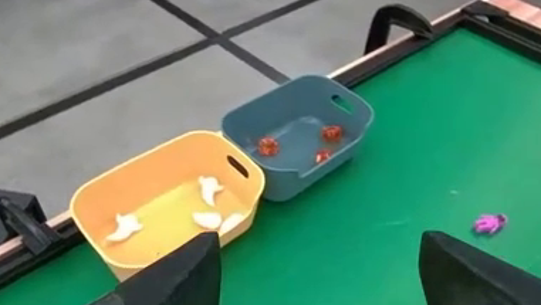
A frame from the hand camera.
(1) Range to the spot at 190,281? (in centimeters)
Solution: The spot at 190,281 sits about 7.9cm away.
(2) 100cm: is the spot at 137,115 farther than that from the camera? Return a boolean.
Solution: true
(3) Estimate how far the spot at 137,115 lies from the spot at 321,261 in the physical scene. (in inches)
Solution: That's roughly 59.7in.
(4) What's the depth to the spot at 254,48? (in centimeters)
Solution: 217.2cm, roughly.
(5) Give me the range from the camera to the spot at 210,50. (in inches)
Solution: About 85.5in from the camera.
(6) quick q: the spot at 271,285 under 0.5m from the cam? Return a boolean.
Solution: true
